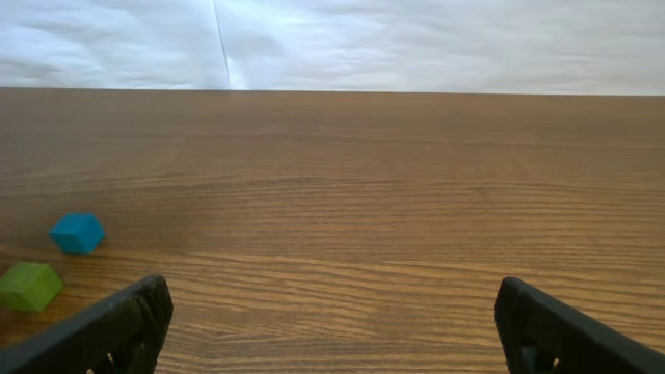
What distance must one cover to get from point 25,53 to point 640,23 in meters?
1.007

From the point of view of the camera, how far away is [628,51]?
0.525m

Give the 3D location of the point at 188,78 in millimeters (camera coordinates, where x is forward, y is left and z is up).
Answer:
(610, 256, 202)

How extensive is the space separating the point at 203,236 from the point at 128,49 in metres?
0.451

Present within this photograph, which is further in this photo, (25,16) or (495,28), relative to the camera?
(25,16)

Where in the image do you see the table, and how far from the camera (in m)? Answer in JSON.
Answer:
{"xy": [395, 208], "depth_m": 0.357}

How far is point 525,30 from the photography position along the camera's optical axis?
0.515 meters

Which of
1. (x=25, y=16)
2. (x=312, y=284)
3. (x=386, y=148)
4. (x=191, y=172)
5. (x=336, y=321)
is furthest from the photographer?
(x=25, y=16)

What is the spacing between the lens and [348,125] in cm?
50.1

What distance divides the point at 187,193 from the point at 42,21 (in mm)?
471

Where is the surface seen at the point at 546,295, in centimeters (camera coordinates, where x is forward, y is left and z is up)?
(8.3, -5.3, -2.6)

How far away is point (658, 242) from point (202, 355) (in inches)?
15.92

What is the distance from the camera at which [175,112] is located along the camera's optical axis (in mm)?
546

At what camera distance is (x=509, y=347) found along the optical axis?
9.0cm

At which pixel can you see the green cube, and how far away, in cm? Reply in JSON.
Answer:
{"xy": [29, 286], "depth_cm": 25.0}

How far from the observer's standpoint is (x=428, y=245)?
315mm

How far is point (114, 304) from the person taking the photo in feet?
0.262

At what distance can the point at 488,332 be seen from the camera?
9.71 inches

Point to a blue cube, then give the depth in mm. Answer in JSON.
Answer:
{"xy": [77, 232], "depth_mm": 300}

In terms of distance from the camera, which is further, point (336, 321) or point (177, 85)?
point (177, 85)
